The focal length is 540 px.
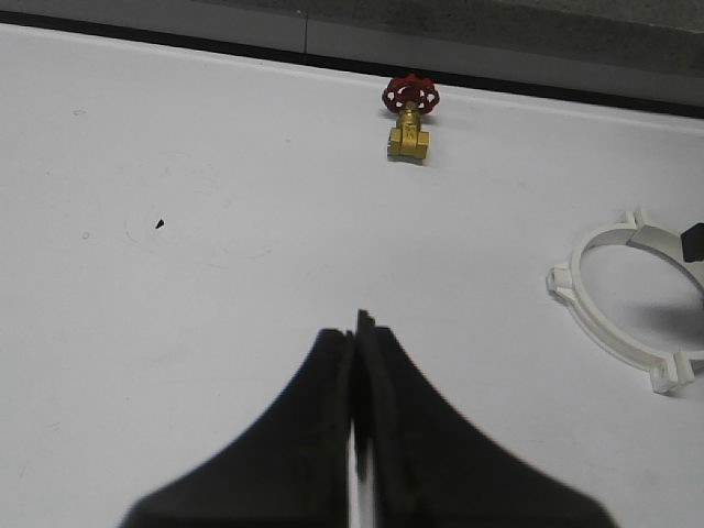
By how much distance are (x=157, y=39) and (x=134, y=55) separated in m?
0.04

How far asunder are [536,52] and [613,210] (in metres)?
0.17

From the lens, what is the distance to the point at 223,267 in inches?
15.39

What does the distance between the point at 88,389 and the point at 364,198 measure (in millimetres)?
243

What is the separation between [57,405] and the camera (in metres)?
0.32

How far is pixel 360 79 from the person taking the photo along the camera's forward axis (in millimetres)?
549

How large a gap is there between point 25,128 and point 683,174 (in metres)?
0.58

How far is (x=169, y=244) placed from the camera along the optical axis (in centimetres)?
39.8

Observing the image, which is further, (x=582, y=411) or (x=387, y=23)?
(x=387, y=23)

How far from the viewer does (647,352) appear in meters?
0.36

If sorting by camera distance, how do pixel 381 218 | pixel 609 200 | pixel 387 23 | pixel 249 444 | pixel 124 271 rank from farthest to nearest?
pixel 387 23 > pixel 609 200 > pixel 381 218 > pixel 124 271 > pixel 249 444

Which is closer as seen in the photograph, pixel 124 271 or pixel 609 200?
pixel 124 271

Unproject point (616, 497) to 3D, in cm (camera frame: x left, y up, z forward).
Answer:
(-15.4, -15.1, 31.8)

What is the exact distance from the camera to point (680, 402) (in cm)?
36.2

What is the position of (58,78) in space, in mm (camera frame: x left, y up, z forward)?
(270, 148, 500)

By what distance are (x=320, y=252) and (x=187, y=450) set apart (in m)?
0.16

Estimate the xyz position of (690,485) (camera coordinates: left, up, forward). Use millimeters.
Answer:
(-203, -148, 327)

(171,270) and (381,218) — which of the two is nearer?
(171,270)

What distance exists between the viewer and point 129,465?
11.91 inches

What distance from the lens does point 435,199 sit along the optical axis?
45.8 centimetres

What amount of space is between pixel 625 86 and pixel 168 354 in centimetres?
50.1

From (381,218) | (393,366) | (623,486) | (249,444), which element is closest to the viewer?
(249,444)

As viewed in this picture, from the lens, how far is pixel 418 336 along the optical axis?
373 mm
